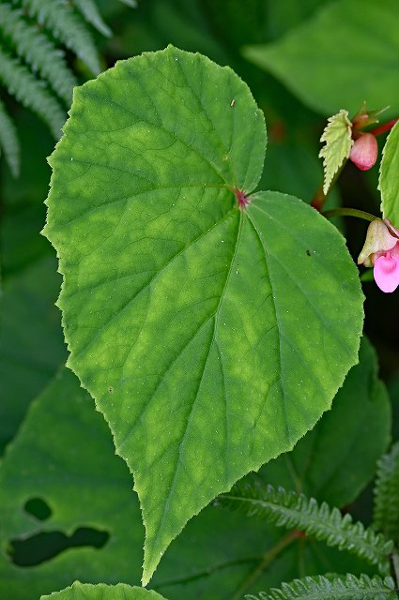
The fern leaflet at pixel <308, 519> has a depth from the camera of 305 mm.
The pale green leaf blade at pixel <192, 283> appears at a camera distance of 271 mm.
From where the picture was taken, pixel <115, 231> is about 266 mm away.
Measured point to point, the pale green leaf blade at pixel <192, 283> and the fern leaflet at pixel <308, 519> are 83 mm apart.
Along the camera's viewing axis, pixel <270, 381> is 269 mm out.
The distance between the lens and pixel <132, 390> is 262 mm.
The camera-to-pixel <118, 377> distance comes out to 262 mm.
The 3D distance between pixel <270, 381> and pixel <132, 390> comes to 35 mm.
